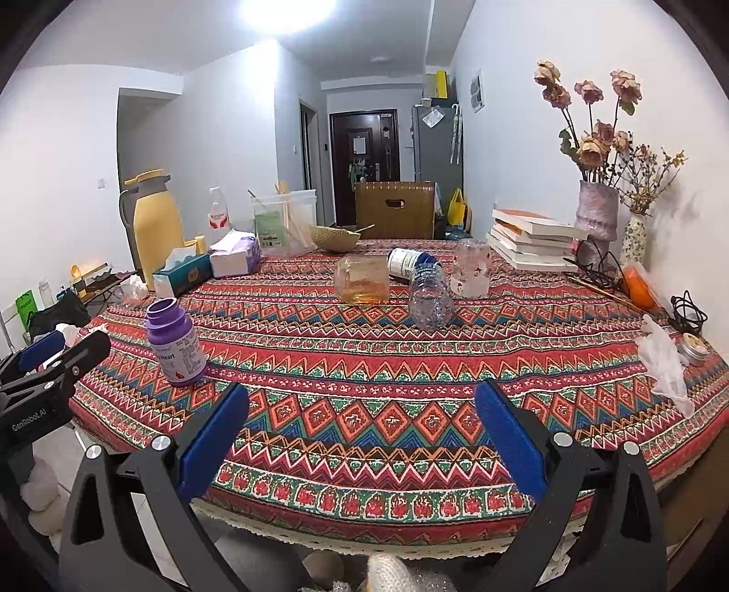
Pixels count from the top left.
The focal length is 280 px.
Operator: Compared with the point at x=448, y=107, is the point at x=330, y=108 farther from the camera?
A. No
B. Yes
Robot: B.
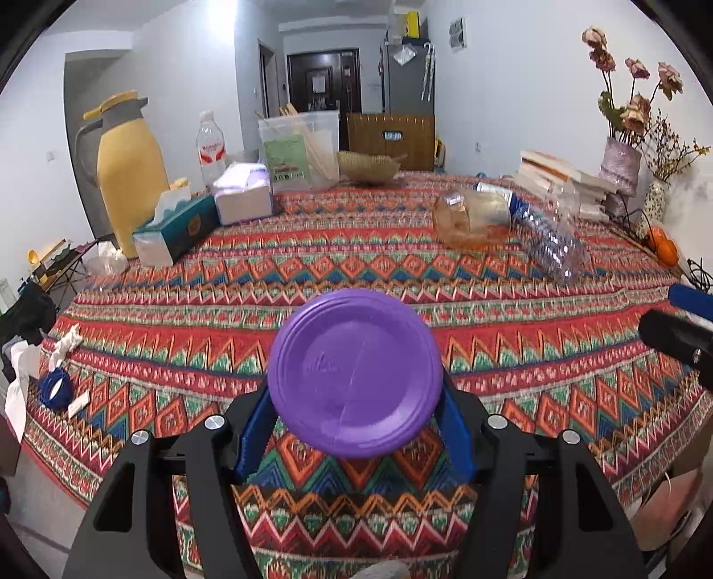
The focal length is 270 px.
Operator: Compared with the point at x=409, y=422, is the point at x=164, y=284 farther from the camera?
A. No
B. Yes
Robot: B.
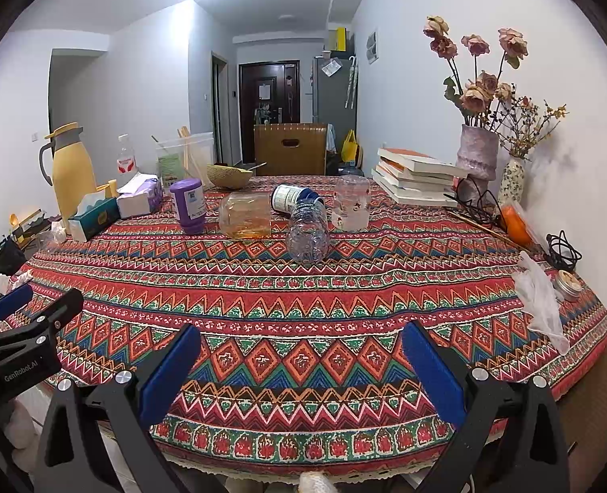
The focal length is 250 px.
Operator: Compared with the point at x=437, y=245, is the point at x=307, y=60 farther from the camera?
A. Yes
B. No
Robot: A.
